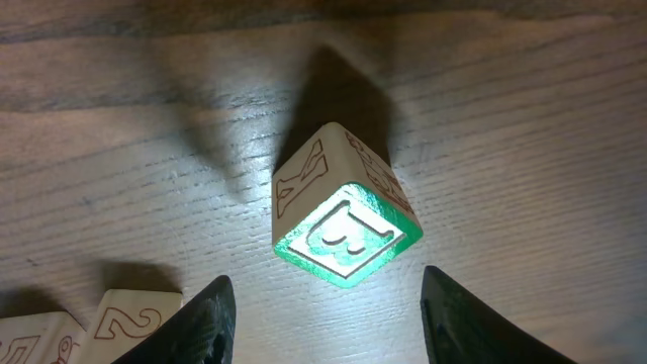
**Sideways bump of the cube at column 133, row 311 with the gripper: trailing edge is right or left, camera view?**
right

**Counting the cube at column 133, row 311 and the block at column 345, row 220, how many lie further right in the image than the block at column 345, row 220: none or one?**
none

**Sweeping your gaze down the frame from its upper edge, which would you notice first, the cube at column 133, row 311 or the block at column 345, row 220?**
the block

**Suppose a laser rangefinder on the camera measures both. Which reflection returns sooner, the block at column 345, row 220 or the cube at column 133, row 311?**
the block

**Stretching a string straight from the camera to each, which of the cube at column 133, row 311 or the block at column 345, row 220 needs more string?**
the cube

